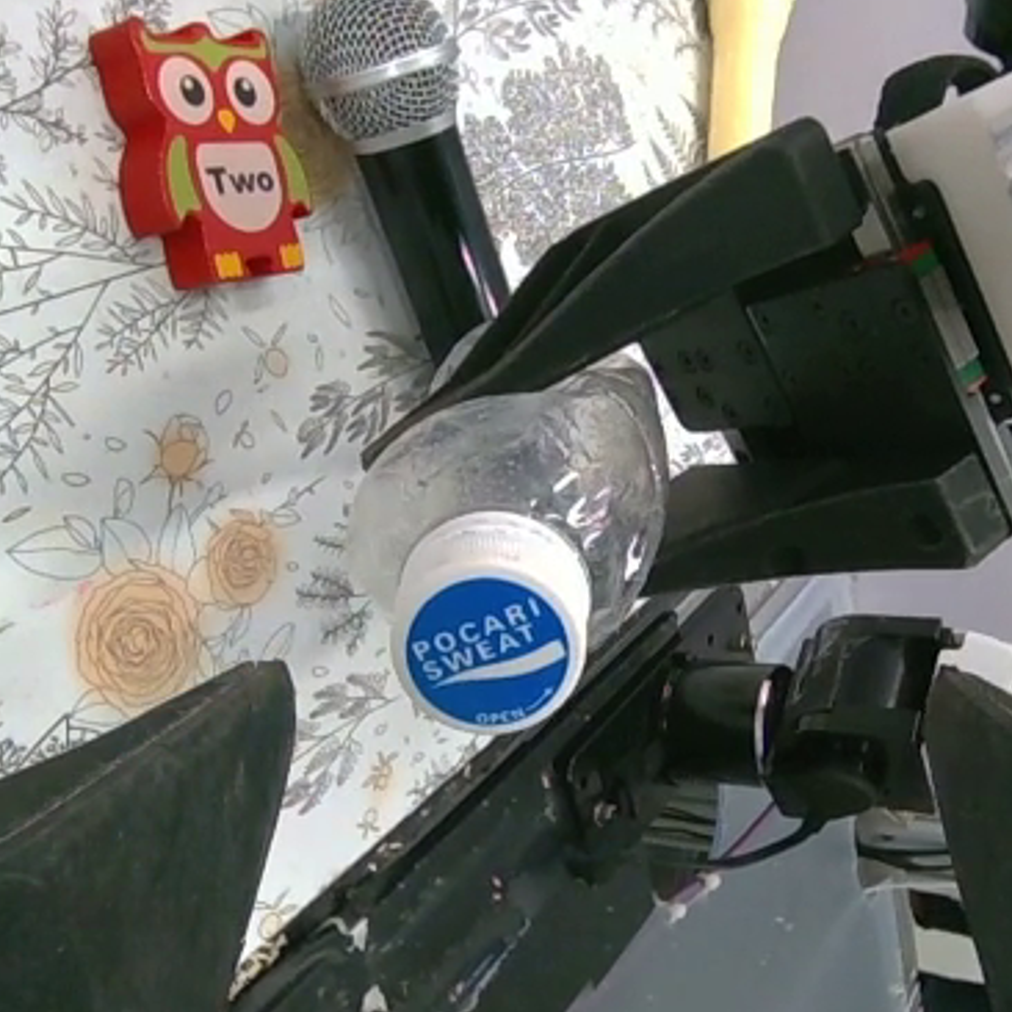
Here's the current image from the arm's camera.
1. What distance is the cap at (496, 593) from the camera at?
About 6.3 in
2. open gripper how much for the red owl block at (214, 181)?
About 1.8 in
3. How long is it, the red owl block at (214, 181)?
About 2.7 in
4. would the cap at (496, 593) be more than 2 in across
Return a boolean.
False
